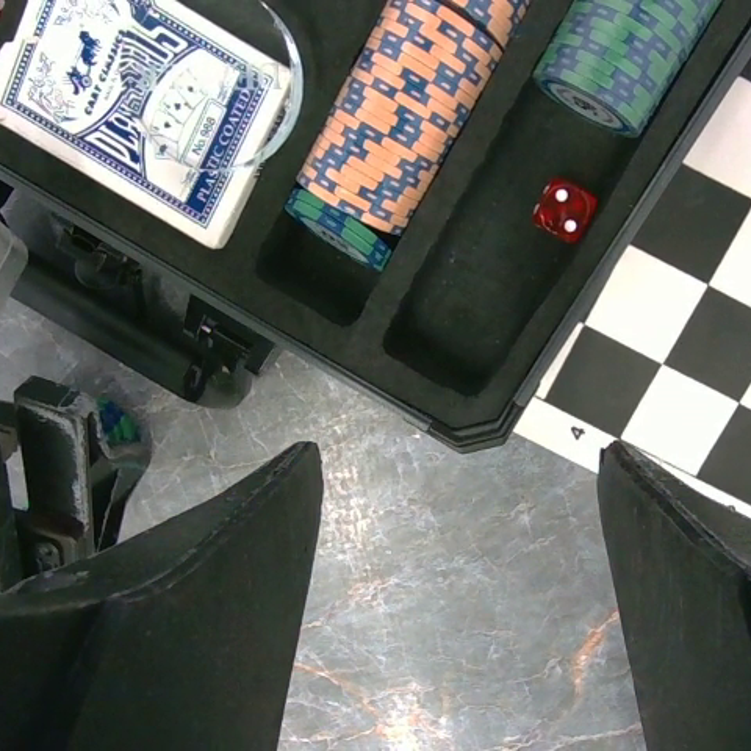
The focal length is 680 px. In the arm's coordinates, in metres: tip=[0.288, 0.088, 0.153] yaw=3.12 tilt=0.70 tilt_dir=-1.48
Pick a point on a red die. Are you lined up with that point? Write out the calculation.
Red die: at (568, 204)
Where the gripper would land if it went straight down: (487, 373)
Gap right in the picture ≈ 0.027 m
Gap up in the picture ≈ 0.060 m
Picture right, in the arm's axes = (cos(yaw), sin(yaw)) = (cos(3.12), sin(3.12)) = (-1.000, 0.022)
Picture up, in the arm's axes = (-sin(yaw), cos(yaw)) = (-0.022, -1.000)
Move = gap right * picture right + gap up * picture up = 0.027 * (-1.000, 0.022) + 0.060 * (-0.022, -1.000) = (-0.028, -0.059) m
Target = tip + move = (0.288, 0.088) + (-0.028, -0.059) = (0.260, 0.029) m
Distance to move = sqrt((-0.028)^2 + (-0.059)^2) = 0.065 m
Lined up (within 0.02 m)? 0.065 >= 0.02, so no
